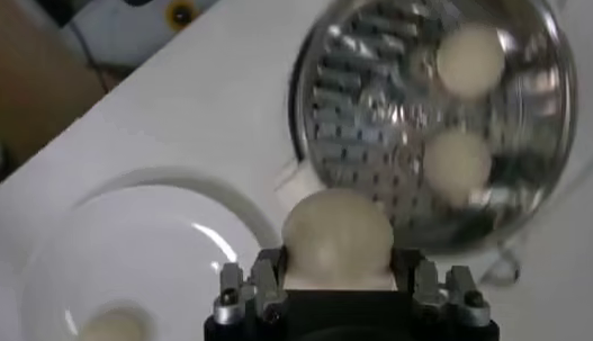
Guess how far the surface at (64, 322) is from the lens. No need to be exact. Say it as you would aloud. Twenty inches
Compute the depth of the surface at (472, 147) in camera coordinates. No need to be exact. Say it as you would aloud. Fifteen inches
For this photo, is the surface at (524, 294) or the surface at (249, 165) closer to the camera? The surface at (249, 165)
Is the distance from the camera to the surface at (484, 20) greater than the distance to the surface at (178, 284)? No
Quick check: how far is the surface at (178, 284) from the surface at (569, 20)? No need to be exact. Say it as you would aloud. Thirty inches
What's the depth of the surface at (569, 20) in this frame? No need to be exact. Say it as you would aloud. Twenty-three inches
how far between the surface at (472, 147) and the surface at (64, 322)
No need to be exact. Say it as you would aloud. Twenty-two inches
